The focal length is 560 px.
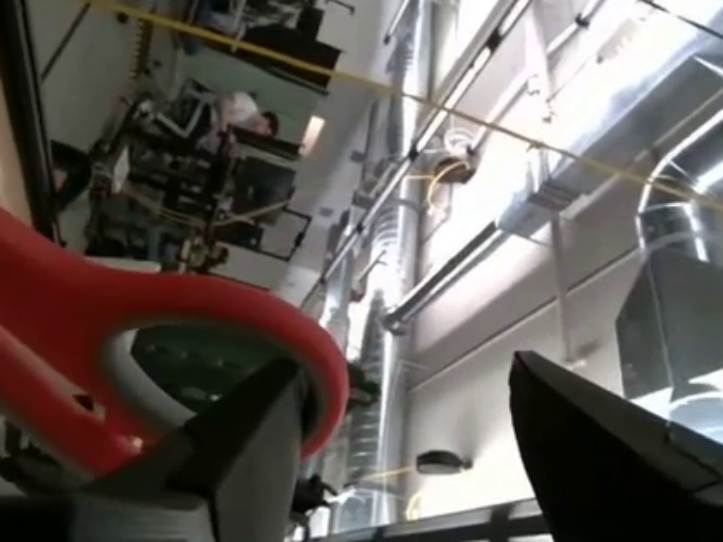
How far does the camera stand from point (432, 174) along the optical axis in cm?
541.7

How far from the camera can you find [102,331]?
0.356 feet

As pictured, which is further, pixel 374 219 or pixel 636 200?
pixel 374 219

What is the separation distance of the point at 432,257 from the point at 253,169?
1.79 m

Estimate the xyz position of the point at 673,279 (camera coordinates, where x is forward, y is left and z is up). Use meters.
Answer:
(2.168, -1.207, -0.033)

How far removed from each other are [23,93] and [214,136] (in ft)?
14.16

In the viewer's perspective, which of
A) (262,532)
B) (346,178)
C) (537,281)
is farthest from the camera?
(346,178)

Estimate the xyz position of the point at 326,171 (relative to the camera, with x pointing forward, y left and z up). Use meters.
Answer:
(5.377, 0.345, 0.962)

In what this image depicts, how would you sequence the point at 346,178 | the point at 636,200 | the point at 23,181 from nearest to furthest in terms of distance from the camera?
1. the point at 23,181
2. the point at 636,200
3. the point at 346,178

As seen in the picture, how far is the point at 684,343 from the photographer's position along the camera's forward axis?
2020 mm

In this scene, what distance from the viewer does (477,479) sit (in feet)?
12.45

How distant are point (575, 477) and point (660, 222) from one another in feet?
8.45

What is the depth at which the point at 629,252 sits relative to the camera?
3.14 metres

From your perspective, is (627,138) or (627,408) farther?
(627,138)

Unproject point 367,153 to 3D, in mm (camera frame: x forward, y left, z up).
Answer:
(5455, -53, 1142)

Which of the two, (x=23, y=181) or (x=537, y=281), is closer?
(x=23, y=181)

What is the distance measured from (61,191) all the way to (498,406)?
3.62 meters

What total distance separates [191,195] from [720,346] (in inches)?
152.82

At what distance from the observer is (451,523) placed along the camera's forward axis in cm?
245.9

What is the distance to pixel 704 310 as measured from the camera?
198.8 cm

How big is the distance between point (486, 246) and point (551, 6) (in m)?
1.76

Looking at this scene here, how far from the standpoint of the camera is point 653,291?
223.9cm

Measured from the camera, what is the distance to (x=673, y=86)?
2801 millimetres
